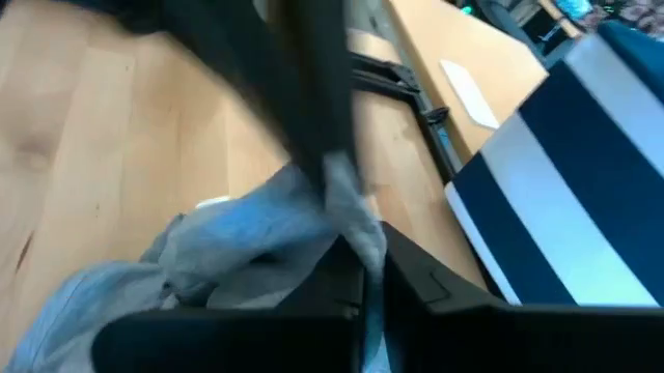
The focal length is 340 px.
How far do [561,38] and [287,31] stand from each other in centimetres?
344.4

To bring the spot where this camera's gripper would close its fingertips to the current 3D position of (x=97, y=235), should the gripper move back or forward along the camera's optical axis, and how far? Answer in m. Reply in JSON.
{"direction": "forward", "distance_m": 0.150}

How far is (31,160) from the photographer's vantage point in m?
0.266

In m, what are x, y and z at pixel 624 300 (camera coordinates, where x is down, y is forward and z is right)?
(0.104, 0.299, 0.264)

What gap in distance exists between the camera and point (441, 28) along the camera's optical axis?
0.861 m

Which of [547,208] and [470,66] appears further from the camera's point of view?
[470,66]

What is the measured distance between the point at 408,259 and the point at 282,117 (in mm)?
44

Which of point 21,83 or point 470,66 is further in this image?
point 470,66

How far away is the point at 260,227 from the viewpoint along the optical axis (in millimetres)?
110

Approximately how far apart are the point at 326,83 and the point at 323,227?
4.2 centimetres

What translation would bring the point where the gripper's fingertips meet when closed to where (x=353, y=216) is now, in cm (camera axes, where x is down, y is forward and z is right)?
(-1.1, -2.3, -0.5)

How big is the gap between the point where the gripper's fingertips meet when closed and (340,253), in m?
0.029

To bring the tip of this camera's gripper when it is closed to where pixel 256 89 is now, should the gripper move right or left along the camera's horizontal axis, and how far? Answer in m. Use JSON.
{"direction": "left", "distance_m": 0.028}

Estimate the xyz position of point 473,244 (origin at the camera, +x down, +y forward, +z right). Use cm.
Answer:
(7.8, 44.6, 19.1)

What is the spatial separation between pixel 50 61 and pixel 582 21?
350.8 cm

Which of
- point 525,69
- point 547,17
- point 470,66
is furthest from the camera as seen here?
point 547,17

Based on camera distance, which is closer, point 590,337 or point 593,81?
point 590,337

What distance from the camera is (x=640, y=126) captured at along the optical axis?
0.269m

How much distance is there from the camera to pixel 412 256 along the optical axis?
3.11 inches

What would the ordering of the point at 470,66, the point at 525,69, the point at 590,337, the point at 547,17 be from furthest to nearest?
the point at 547,17
the point at 525,69
the point at 470,66
the point at 590,337

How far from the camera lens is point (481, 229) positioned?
0.428 m

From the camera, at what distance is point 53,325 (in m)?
0.212

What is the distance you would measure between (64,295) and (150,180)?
0.373 feet

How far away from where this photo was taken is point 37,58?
1.033 feet

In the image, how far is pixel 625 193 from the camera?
0.934 ft

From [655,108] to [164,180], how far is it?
412mm

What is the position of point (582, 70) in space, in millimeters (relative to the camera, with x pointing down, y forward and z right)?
(-105, 305, 231)
